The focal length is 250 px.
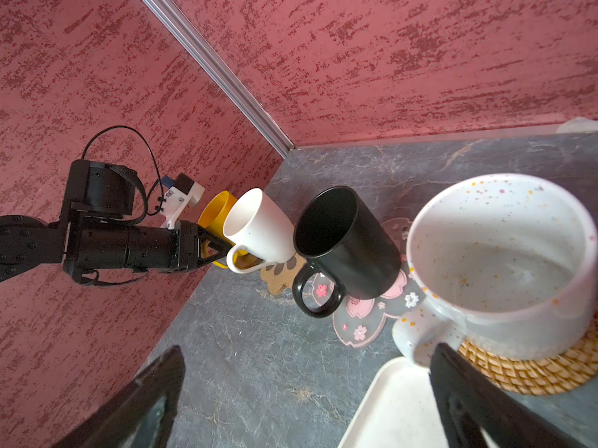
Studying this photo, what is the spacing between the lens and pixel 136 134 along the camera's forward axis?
1.736 feet

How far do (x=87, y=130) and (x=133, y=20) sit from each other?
0.22 metres

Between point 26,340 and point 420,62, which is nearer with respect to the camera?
point 420,62

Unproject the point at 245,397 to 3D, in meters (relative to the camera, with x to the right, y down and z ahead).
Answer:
(-0.068, 0.209, 0.330)

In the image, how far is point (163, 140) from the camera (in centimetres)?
55.7

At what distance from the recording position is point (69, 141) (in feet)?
1.55

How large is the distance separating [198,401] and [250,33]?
570 millimetres

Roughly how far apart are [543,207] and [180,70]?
2.141 ft

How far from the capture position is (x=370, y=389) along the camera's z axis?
0.736ft

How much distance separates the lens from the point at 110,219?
1.093ft

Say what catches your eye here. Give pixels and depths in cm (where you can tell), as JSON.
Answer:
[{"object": "rattan coaster", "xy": [539, 368], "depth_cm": 17.1}, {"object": "yellow mug", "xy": [217, 209]}, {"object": "speckled mug", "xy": [504, 264], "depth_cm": 21.2}]

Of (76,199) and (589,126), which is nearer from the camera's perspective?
(589,126)

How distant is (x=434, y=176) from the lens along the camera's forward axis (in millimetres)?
317

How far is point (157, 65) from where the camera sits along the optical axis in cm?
52.8

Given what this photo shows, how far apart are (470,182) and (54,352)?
2.453 ft

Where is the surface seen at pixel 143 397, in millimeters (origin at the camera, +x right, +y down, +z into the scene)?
(-45, 47, 75)

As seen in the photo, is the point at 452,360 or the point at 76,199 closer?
the point at 452,360

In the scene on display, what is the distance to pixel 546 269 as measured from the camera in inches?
7.41
